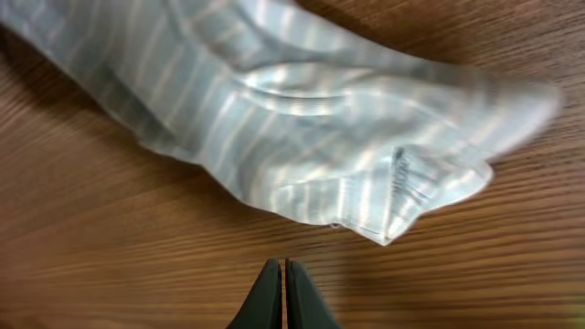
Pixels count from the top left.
How far is point (122, 39) from me, looking through this camera?
about 13.9 cm
Could you work out the distance between point (274, 83) and point (210, 138)?
about 5.1 cm
Report the depth value at point (96, 86).
about 16.0 cm
From this vantage point, how far off is point (274, 83)?
about 13.2 cm
How far back from the lens is point (210, 138)?
about 16.0 cm
closer to camera: point (143, 260) or point (142, 120)?
point (142, 120)
